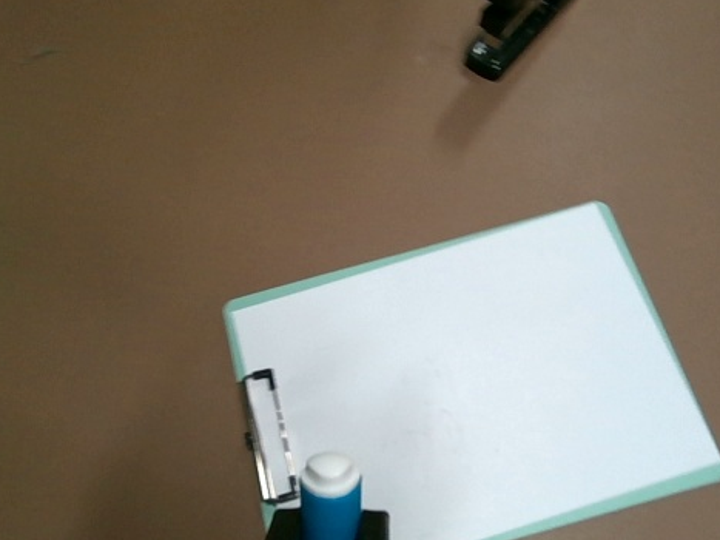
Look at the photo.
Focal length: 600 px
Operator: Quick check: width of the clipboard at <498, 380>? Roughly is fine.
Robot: 31 centimetres.
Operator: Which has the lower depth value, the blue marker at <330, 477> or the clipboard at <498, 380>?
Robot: The blue marker.
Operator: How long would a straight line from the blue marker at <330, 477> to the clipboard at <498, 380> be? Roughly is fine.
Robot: 30 centimetres.
